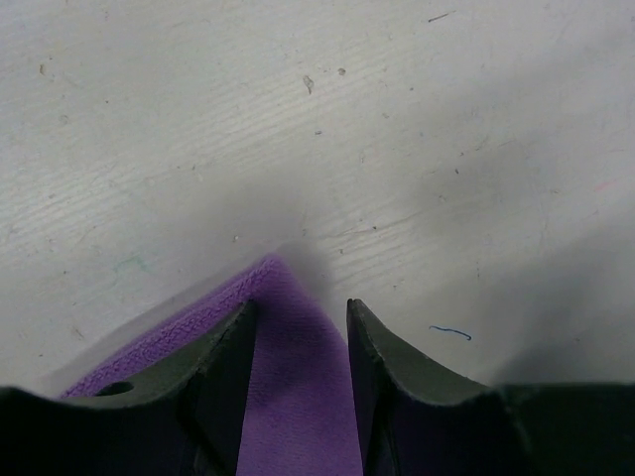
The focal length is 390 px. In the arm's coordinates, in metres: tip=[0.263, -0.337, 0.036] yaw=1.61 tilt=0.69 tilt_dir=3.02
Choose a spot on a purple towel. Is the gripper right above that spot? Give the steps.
Purple towel: pixel (301, 426)
Where the gripper would land: (297, 287)
Error right in the image ≈ 0.001 m
Error up in the image ≈ -0.069 m
Image right, in the arm's axes = (cos(yaw), sin(yaw)) = (cos(1.61), sin(1.61)) = (-0.039, 0.999)
Image up, in the arm's axes = (-sin(yaw), cos(yaw)) = (-0.999, -0.039)
Move = error right × image right + error up × image up = 0.001 × (-0.039, 0.999) + (-0.069) × (-0.999, -0.039) = (0.069, 0.004) m
Target = tip + move = (0.263, -0.337) + (0.069, 0.004) = (0.332, -0.333) m
Length of the move = √(0.069² + 0.004²) = 0.069 m
Lined up (within 0.02 m)? 0.069 ≥ 0.02, so no
